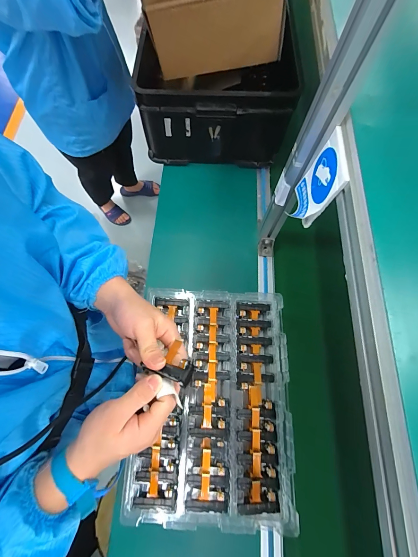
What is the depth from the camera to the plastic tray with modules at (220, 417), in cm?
50.4
